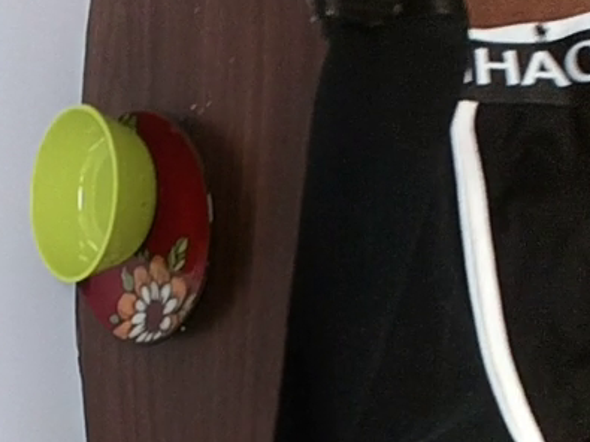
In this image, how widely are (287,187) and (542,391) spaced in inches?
6.44

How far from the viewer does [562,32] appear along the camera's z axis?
0.19m

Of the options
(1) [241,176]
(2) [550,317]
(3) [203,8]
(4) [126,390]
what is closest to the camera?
(2) [550,317]

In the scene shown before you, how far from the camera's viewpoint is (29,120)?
36.1 centimetres

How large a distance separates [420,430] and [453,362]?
33 mm

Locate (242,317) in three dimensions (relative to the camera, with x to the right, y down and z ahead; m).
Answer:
(-0.030, 0.056, 0.287)

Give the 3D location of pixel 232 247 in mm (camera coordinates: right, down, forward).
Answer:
(-37, 15, 293)

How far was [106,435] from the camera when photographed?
373 millimetres

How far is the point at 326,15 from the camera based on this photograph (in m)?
0.14

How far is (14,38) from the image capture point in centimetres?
34.6

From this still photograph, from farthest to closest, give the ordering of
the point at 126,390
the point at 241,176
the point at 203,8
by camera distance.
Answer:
the point at 126,390, the point at 203,8, the point at 241,176

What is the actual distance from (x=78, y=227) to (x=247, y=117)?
14.8 centimetres

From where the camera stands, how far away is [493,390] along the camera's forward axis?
0.597ft

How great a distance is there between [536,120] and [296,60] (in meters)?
0.13

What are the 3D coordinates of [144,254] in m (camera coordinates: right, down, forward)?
(-0.102, 0.022, 0.328)

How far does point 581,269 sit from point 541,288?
0.061 feet

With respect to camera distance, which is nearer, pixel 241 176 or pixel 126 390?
pixel 241 176

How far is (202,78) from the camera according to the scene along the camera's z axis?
0.31 metres

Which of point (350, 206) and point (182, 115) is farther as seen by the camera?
point (182, 115)

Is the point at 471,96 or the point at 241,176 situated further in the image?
the point at 241,176

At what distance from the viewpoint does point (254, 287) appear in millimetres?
283

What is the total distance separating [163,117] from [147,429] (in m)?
0.23

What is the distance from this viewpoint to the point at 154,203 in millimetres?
302
